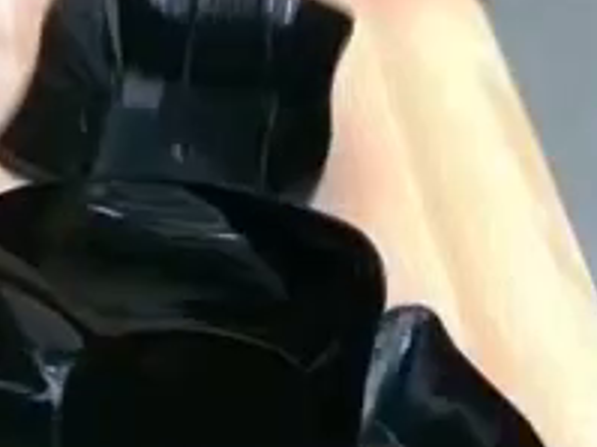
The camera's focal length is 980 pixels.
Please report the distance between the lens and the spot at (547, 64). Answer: 191 cm
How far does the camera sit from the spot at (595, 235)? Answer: 168 cm
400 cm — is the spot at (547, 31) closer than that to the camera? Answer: yes
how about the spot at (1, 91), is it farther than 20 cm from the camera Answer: yes
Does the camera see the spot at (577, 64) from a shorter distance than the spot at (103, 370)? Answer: no
